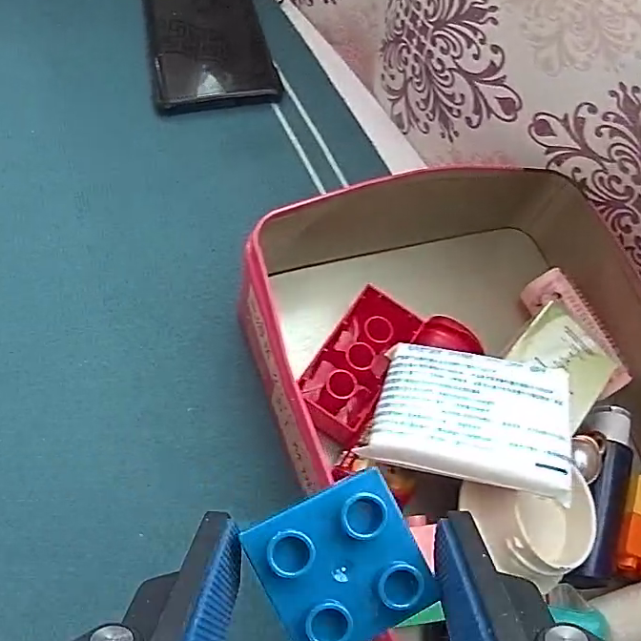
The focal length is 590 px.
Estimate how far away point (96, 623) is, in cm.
21.1
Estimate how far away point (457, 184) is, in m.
0.27
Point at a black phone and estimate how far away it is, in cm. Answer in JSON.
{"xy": [211, 57], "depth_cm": 32.4}
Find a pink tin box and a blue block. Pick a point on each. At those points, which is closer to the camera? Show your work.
Pink tin box: at (455, 242), depth: about 30.6 cm
Blue block: at (339, 561), depth: about 11.1 cm
Depths: 11.1 < 30.6
Closer to the camera: blue block
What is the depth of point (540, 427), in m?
0.20
